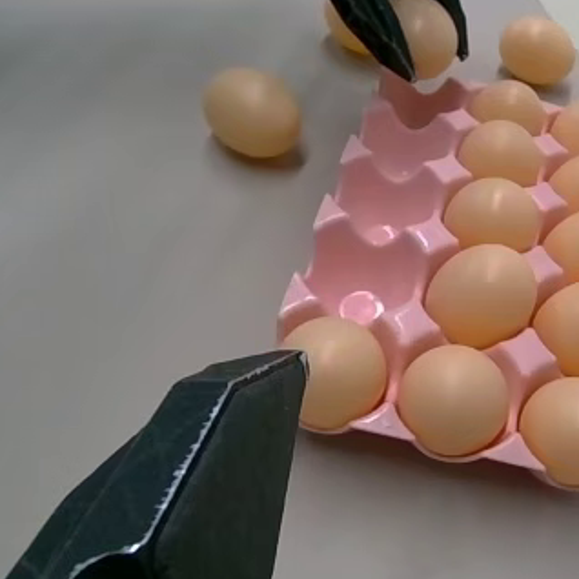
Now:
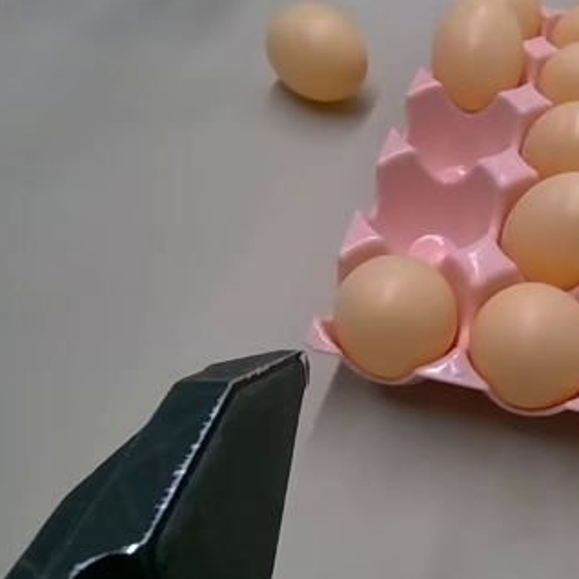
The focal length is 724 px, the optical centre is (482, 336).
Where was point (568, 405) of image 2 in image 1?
[485, 453]
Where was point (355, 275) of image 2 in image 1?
[295, 336]
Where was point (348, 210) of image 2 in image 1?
[286, 271]
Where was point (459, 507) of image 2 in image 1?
[387, 545]
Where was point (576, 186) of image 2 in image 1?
[492, 257]
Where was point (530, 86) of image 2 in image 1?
[452, 157]
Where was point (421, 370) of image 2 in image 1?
[354, 422]
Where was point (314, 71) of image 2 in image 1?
[250, 133]
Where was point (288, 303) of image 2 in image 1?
[226, 354]
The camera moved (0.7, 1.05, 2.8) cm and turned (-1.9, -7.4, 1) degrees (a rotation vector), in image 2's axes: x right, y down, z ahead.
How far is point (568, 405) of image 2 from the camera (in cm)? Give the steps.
Same point in image 1: (485, 453)
Lens distortion: small
With the camera's turn undone = (485, 453) rotated by (1.9, 7.4, -1) degrees = (581, 429)
Shift in y = 429 - 405 = 24 px
Pixels from centre = 429 - 336 = 93 px
Depth = (focal length * move down - pixels from centre * move ahead) / shift = (724 * 1.05 - 93 * 2.8) / 24 = (760.2 - 260.4) / 24 = 499.8 / 24 = 20.8 cm
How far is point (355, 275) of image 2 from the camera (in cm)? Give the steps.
Same point in image 1: (295, 336)
Lens distortion: small
With the camera's turn undone = (295, 336) rotated by (1.9, 7.4, -1) degrees = (392, 315)
Shift in y = 315 - 275 = 40 px
Pixels from centre = 315 - 336 = -21 px
Depth = (focal length * move down - pixels from centre * move ahead) / shift = (724 * 1.05 - (-21) * 2.8) / 40 = (760.2 - (-58.8)) / 40 = 819 / 40 = 20.5 cm
